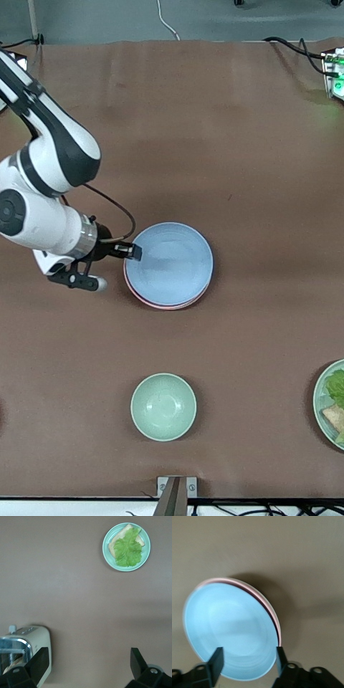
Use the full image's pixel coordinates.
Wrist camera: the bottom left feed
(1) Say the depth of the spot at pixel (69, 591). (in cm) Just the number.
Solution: 64.6
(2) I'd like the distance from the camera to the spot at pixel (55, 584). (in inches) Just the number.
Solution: 25.7
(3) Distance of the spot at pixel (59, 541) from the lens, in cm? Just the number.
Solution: 63.2
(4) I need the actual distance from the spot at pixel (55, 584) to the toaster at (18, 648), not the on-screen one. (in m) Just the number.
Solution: 0.301
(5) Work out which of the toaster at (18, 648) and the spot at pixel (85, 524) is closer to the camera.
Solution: toaster at (18, 648)
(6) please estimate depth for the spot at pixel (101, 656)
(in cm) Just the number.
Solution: 65.2
